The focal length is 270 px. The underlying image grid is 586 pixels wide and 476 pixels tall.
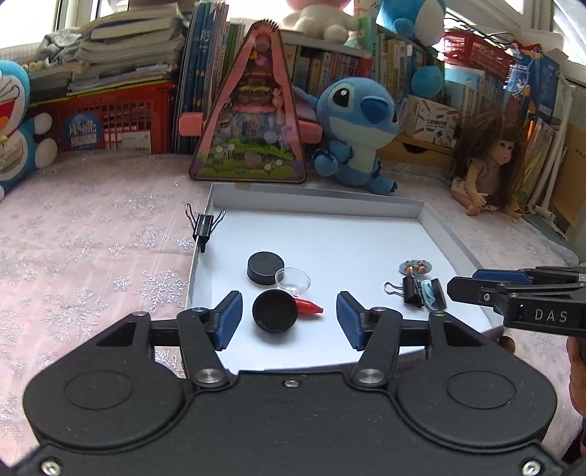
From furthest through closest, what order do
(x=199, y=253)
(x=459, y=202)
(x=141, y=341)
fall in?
(x=459, y=202) > (x=199, y=253) > (x=141, y=341)

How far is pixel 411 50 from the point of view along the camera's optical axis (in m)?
0.47

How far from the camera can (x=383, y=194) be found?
0.45 m

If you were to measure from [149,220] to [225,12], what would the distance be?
0.37m

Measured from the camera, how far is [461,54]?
0.48 m

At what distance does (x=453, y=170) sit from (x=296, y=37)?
0.45 metres

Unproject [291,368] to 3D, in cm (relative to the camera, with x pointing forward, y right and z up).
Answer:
(17.3, 0.0, -9.5)

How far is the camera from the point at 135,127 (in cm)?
40.7

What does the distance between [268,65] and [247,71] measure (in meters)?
0.03

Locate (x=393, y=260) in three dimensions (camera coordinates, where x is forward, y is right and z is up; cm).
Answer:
(29.4, 11.6, -3.3)

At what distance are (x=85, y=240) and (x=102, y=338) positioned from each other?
0.23 metres

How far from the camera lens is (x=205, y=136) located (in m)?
0.37

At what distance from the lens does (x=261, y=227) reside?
0.31 m

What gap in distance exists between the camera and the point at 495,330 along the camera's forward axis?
0.19m

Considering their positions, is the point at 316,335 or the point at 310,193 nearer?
the point at 316,335

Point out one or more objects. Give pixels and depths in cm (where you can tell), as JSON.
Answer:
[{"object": "small figurine plaque", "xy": [416, 266], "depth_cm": 27.4}, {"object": "shallow white tray", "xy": [433, 226], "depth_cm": 34.9}, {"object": "clear dome", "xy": [293, 280]}]

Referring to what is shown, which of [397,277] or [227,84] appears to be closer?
[397,277]

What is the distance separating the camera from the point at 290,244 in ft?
0.95
